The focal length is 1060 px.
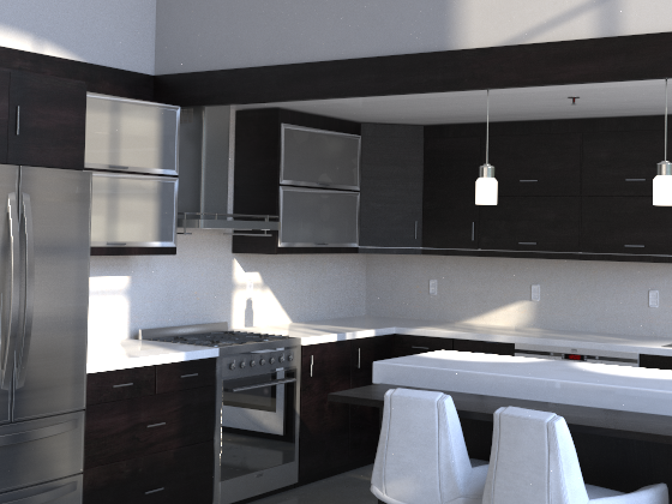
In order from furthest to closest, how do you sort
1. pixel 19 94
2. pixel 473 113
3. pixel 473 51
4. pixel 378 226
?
pixel 378 226, pixel 473 113, pixel 473 51, pixel 19 94

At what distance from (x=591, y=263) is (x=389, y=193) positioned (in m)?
1.45

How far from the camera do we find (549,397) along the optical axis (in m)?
4.16

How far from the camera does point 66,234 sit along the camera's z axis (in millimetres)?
4789

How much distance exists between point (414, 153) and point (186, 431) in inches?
111

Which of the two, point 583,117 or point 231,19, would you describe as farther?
point 583,117

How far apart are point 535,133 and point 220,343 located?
250cm

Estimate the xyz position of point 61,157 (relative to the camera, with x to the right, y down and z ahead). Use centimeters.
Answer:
(-124, -43, 483)

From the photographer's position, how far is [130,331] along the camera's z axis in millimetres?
6093

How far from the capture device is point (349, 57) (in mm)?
5378

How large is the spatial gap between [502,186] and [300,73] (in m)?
2.09

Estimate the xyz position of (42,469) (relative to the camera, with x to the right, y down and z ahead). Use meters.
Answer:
(-1.28, 0.95, 4.73)

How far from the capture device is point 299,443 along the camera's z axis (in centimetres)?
634

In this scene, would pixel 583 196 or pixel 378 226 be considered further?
pixel 378 226

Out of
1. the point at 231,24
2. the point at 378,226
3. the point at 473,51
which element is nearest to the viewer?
the point at 473,51

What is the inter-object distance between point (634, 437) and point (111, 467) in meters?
2.59

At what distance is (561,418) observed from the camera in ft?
11.3

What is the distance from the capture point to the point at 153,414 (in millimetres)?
5315

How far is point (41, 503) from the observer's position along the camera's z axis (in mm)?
4733

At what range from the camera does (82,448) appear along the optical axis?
493 centimetres

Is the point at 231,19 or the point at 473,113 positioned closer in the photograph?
the point at 231,19

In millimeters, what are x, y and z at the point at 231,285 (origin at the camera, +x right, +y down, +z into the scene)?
(-665, 207, 6800)

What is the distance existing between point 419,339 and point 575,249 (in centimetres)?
118
